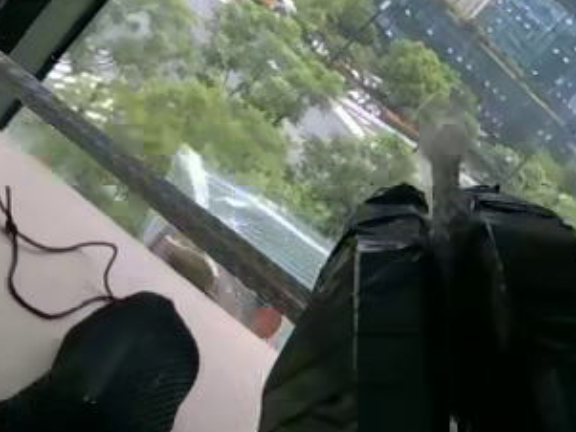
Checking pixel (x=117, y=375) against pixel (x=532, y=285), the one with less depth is pixel (x=532, y=285).
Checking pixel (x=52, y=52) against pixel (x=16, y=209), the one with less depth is pixel (x=16, y=209).
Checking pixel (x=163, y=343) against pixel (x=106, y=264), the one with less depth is pixel (x=163, y=343).
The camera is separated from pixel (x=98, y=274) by 22.3 inches.
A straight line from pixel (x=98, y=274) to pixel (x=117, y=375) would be 7.3 inches long.
